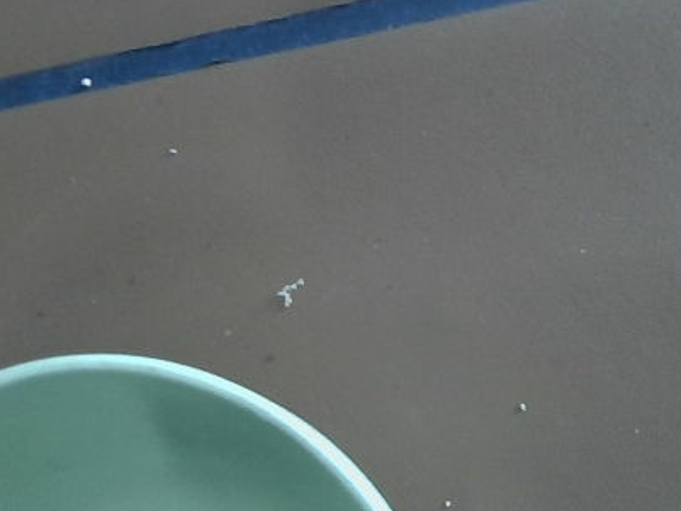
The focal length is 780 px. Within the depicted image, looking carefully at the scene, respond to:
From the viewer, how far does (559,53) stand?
216 mm

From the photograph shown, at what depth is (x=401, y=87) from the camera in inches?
8.88

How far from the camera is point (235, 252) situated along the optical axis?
234 millimetres

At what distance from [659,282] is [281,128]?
0.12m

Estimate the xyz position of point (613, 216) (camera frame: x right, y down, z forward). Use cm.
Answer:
(7.5, -1.1, 21.2)

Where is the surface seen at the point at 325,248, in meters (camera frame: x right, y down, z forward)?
(-0.004, -0.002, 0.228)

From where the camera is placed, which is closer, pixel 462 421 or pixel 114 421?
pixel 114 421

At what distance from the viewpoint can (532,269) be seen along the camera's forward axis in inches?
8.49

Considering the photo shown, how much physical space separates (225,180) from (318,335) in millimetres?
54

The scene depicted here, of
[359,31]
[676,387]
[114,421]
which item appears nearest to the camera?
[114,421]

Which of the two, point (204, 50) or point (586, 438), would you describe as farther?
point (204, 50)

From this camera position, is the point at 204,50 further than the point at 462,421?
Yes

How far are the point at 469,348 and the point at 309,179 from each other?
6.7 centimetres

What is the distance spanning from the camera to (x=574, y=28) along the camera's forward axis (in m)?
0.22

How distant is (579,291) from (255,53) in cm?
11.6

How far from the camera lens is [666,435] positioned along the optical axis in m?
0.21

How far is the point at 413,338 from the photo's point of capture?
222 mm

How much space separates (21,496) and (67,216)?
0.09 meters

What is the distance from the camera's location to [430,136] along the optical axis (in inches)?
8.78

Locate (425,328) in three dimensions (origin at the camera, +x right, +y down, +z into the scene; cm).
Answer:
(2.4, 2.1, 22.1)

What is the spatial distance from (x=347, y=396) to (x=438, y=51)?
0.334 ft

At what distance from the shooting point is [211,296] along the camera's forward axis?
0.771 feet

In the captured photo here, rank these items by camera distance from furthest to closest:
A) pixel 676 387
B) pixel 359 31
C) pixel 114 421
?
1. pixel 359 31
2. pixel 676 387
3. pixel 114 421
